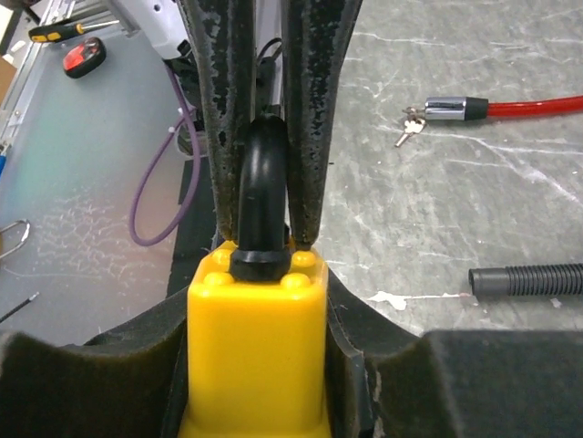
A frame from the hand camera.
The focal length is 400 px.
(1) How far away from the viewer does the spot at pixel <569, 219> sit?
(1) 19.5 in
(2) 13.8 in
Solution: (2)
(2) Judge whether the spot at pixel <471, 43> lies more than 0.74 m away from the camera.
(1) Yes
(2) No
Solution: (2)
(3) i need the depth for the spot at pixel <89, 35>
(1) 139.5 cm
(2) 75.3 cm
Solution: (2)
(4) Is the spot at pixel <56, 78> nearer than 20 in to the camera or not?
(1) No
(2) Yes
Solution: (1)
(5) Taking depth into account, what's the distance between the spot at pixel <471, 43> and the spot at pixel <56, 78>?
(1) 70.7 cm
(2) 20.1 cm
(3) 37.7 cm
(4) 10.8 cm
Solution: (1)
